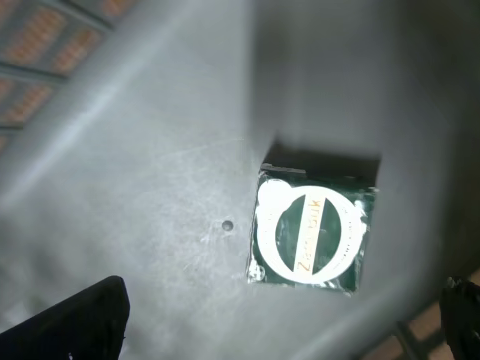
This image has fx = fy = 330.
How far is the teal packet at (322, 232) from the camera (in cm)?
17.5
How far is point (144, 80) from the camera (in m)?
0.178
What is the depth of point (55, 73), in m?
0.156
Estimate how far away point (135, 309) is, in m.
0.210
